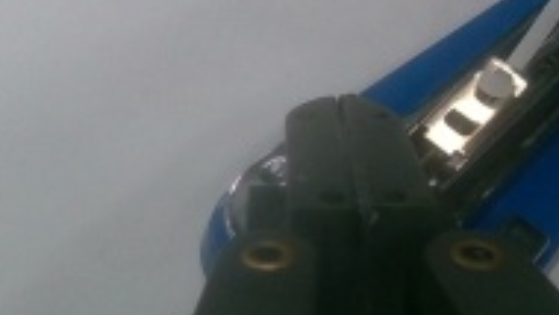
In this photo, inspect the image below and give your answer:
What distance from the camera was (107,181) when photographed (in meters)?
0.147

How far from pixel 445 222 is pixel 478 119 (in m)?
0.048

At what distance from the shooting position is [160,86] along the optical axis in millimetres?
164

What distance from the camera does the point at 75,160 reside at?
149mm

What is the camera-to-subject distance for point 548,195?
5.46 inches

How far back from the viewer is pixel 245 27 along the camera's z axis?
0.179 m

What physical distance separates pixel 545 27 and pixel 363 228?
0.219ft

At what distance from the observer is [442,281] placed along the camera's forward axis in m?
0.069

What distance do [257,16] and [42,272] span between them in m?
0.092

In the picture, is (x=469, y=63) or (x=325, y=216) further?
(x=469, y=63)

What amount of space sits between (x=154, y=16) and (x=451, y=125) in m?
0.099

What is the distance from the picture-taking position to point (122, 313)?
12.9cm

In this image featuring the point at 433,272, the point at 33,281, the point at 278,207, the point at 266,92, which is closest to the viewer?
the point at 433,272

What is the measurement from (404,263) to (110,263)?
0.075 metres

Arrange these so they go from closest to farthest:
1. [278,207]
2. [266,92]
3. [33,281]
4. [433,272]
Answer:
1. [433,272]
2. [278,207]
3. [33,281]
4. [266,92]

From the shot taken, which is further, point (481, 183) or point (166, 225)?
point (166, 225)

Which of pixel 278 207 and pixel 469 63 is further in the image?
pixel 469 63

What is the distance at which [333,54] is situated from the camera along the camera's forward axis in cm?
17.6

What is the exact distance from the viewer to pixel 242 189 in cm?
11.2

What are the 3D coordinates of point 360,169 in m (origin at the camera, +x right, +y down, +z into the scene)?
(0.011, 0.002, 0.088)

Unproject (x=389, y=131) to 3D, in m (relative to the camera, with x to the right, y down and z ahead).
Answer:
(0.017, -0.004, 0.097)

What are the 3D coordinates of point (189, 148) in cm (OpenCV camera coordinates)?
(-2.2, -0.2, 15.4)

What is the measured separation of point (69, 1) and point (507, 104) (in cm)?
12.3
